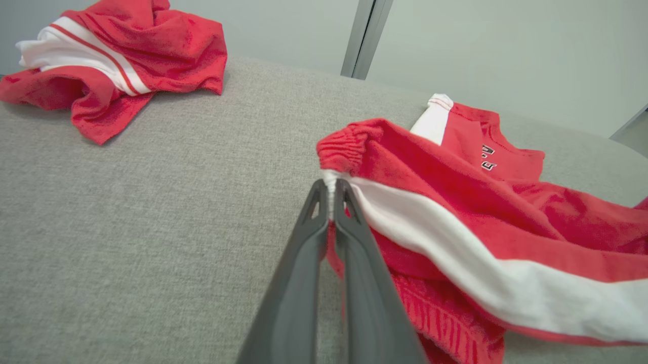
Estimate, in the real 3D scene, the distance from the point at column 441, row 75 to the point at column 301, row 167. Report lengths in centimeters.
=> About 65 cm.
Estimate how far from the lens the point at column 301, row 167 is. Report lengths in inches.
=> About 8 in.
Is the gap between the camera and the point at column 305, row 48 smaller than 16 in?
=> Nope.
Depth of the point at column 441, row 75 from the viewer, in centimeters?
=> About 68 cm.
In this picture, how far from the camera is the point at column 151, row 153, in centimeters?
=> About 18 cm.
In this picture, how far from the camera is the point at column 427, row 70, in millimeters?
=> About 669 mm.
